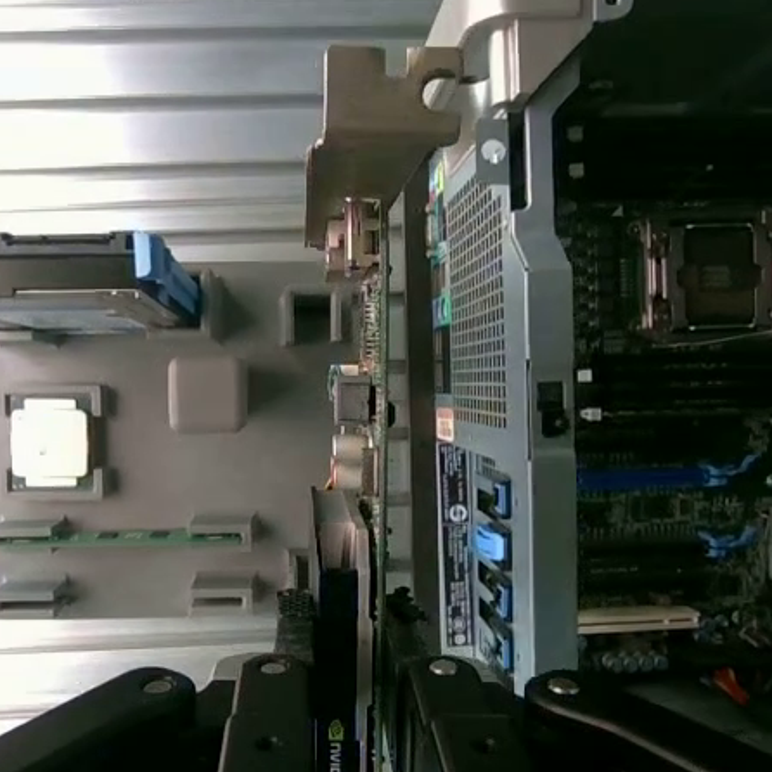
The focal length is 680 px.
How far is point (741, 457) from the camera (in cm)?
39.6
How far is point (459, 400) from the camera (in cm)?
34.2
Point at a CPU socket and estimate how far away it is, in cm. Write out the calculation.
Location: (715, 262)
Edges: (712, 211), (721, 337)
Apparent size = √((721 − 712)² + (337 − 211)²) = 126 px
Physical size ≈ 7.3 cm
Depth = focal length × physical size ÷ apparent size = 680 × 7.3 ÷ 126 = 39.4 cm
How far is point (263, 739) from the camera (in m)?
0.086
